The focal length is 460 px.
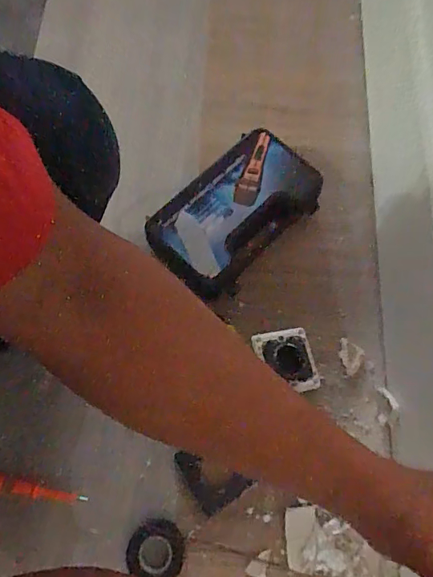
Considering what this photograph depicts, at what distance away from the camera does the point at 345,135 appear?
0.786m

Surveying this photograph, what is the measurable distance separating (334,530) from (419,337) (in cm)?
26.0

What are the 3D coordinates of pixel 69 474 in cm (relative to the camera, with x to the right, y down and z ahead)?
(-18.1, 22.7, 58.3)

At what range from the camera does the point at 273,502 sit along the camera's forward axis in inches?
22.90

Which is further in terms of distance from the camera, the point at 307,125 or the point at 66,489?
the point at 307,125

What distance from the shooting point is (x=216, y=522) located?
58.0 centimetres

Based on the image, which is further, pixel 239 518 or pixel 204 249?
pixel 204 249

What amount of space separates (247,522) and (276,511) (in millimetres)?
38

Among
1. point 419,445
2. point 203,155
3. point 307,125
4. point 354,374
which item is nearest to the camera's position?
point 419,445

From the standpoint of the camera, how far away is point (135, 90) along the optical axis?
0.902 metres

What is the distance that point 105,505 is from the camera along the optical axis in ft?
1.908

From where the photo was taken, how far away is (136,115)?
963 millimetres

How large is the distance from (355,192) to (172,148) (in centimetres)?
47.2

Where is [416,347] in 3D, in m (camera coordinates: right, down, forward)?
(0.262, 0.075, 0.597)

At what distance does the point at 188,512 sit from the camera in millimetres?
583

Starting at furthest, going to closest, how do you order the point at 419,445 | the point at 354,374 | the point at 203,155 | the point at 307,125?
the point at 203,155
the point at 307,125
the point at 354,374
the point at 419,445

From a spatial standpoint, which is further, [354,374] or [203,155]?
[203,155]

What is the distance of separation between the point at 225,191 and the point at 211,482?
0.383 metres

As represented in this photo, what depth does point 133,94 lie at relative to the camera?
3.011 feet

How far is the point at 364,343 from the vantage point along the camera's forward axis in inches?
24.79

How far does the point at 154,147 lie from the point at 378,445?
29.69 inches

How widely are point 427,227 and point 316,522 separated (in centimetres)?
40.4

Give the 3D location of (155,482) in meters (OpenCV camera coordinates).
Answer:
(-0.077, 0.241, 0.591)
